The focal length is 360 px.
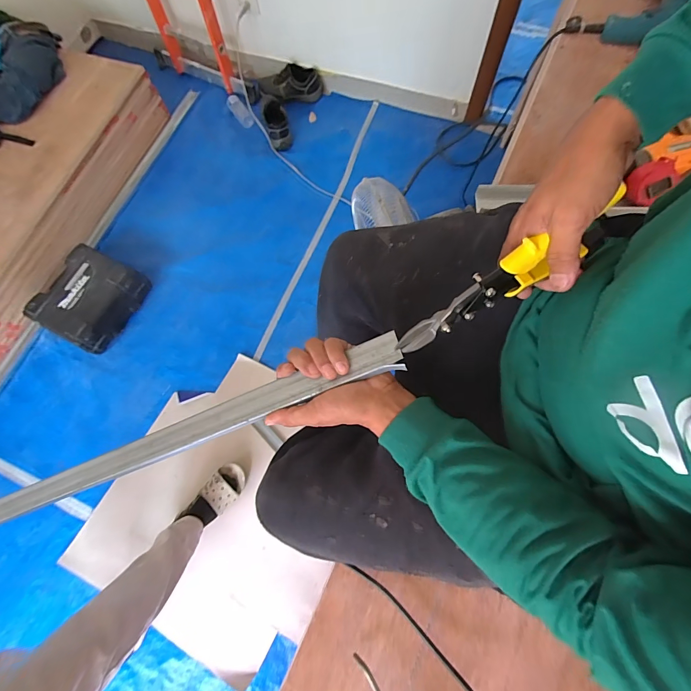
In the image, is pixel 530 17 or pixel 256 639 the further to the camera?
pixel 530 17

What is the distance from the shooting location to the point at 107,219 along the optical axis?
1471 millimetres

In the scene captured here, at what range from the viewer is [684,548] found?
0.879 feet

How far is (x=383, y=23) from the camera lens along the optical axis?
4.745 ft

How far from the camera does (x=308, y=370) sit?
1.346 feet

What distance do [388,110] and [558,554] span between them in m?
1.795

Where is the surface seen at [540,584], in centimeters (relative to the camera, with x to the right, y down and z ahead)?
(15.8, 19.4, 29.4)

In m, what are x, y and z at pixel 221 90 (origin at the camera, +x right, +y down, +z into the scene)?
(-0.556, -1.147, 1.632)

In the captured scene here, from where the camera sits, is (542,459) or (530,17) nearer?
(542,459)

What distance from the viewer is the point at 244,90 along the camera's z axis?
5.300ft

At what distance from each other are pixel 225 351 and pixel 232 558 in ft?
2.158

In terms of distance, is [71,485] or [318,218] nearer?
[71,485]

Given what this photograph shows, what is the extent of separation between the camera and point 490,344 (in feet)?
1.404

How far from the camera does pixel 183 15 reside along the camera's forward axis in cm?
144.4

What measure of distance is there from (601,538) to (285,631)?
1.026 metres

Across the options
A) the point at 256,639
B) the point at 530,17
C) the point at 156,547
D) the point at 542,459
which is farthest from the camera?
the point at 530,17

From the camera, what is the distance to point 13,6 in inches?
57.86

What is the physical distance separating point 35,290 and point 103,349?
0.328 meters

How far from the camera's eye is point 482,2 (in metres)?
1.610

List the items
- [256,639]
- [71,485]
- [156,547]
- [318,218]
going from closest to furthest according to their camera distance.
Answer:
[71,485] < [156,547] < [256,639] < [318,218]

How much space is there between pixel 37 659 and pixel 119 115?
1697 mm

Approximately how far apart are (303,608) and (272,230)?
130.4 centimetres

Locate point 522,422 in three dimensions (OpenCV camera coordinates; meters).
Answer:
(0.186, 0.081, 0.382)
